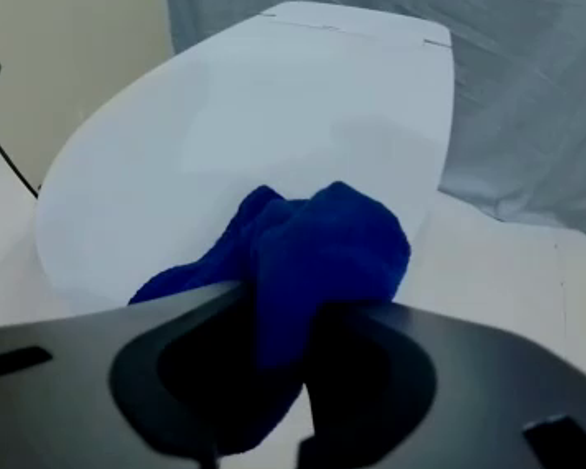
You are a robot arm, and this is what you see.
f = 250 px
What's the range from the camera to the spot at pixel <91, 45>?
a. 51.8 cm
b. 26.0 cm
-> a.
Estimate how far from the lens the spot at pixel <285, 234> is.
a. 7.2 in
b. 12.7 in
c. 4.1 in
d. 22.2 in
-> c.
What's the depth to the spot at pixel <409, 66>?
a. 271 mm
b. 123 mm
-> a.
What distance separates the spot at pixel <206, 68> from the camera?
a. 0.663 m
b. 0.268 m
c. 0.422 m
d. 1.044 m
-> b.
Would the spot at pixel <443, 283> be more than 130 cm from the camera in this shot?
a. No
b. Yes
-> a.
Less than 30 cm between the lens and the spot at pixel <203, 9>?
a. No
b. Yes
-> a.
